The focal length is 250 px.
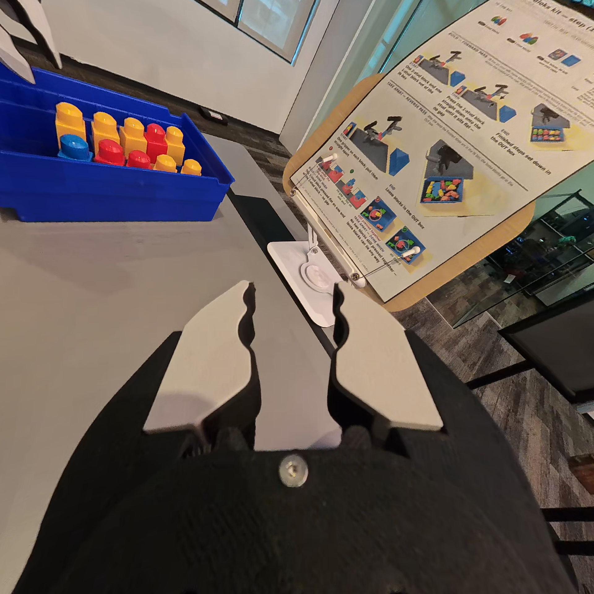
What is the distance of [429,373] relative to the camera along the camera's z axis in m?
0.08

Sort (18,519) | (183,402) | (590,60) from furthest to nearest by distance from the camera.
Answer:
(590,60), (18,519), (183,402)

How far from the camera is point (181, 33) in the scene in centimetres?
210.9

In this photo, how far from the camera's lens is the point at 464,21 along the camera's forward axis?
0.36 meters

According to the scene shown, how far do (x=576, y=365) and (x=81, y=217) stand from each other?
1054 mm

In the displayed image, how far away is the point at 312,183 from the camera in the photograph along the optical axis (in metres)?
0.43

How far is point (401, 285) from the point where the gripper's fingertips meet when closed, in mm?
255

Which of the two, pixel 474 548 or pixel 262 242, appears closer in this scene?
pixel 474 548

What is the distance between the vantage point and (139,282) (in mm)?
347

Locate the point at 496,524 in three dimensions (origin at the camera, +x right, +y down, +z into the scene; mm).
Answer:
(37, 42, 46)

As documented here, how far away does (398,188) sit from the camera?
0.36m

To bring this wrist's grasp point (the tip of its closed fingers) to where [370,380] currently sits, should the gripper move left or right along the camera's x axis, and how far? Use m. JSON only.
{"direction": "right", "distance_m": 0.023}

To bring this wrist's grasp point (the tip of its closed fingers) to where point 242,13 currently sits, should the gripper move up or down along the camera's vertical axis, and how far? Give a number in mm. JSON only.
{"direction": "up", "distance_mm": 2565}

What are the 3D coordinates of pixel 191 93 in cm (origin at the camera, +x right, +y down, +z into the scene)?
(-104.4, -202.3, 247.8)

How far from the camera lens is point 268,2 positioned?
2.30 meters

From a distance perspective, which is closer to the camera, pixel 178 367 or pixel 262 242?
pixel 178 367

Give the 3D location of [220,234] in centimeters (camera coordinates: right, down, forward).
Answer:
(-15.2, -12.3, 49.1)

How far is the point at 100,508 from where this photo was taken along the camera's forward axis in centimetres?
4.8

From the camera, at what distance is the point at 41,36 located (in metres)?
0.29

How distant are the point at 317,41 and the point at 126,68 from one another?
1968 mm

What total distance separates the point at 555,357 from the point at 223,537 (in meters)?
0.89

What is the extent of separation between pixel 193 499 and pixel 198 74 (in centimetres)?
332.2

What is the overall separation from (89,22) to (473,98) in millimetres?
2870

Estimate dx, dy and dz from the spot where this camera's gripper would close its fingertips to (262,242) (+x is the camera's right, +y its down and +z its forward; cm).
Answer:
(-7.4, -11.3, 39.9)

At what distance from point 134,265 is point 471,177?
1.551ft

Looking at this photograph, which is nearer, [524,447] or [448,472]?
[448,472]

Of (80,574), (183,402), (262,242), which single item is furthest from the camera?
(262,242)
